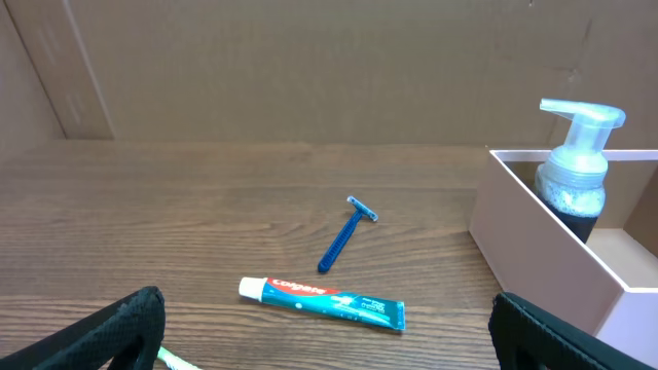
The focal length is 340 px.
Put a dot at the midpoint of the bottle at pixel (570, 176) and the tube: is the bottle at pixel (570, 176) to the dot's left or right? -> Right
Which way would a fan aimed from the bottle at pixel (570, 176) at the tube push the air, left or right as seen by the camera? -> Left
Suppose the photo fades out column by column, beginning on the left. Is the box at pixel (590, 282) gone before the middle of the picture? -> No
